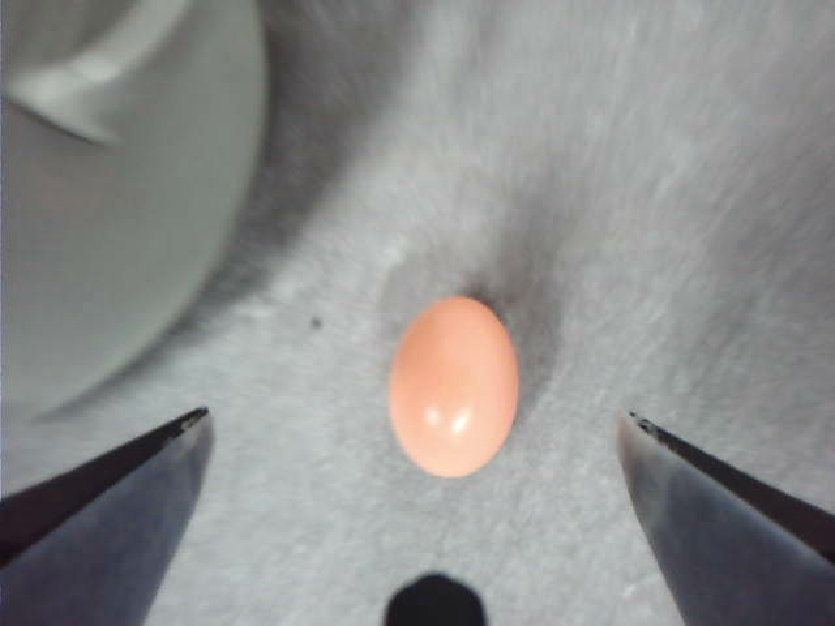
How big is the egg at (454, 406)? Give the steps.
Actual size ≈ 5.8 cm
Edges: (454, 296), (454, 476)
Size in pixels = 476 - 296 = 180 px
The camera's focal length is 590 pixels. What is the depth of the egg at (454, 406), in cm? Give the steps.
Depth = focal length · actual size / size in pixels = 590 · 5.8 / 180 = 19.0 cm
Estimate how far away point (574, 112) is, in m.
0.225
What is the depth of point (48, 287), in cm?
15.8
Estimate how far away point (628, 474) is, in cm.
12.9
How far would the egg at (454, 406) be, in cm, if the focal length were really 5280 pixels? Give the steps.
Depth = focal length · actual size / size in pixels = 5280 · 5.8 / 180 = 170.1 cm
